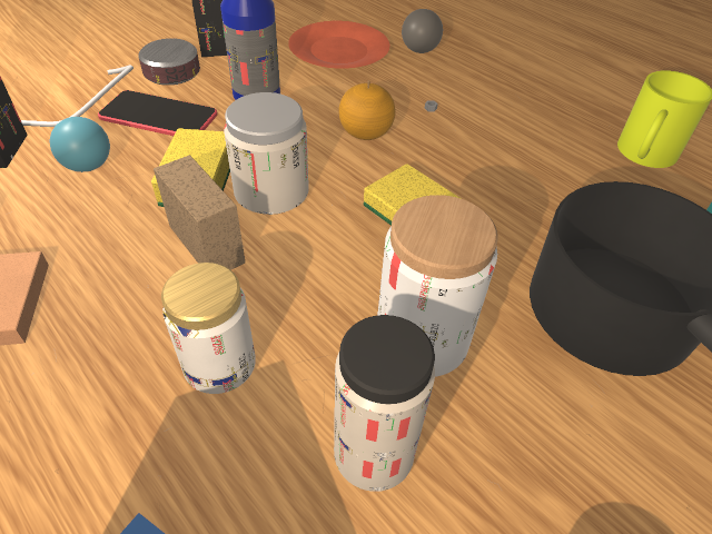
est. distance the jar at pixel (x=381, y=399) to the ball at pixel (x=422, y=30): 71.3 centimetres.
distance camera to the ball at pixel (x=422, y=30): 88.7 centimetres.
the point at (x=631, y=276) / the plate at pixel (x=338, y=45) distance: 59.8 centimetres.
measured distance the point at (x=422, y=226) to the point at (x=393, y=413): 15.2 centimetres.
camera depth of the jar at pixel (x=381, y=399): 34.2 centimetres.
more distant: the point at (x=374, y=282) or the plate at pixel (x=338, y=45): The plate at pixel (x=338, y=45).
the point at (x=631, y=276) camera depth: 60.7 centimetres.
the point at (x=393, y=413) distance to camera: 34.9 centimetres.
